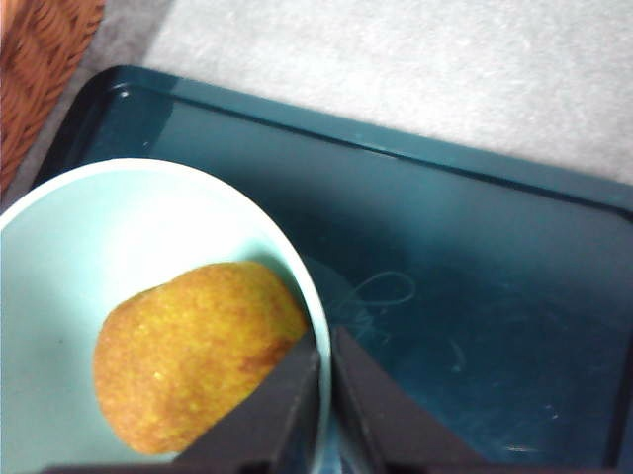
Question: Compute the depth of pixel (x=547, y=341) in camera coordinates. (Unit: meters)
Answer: 0.157 meters.

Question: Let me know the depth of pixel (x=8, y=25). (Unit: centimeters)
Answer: Maybe 16.7 centimeters.

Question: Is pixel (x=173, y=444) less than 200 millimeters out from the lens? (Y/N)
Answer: Y

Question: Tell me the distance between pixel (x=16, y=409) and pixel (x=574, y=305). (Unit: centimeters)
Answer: I get 18.9 centimeters.

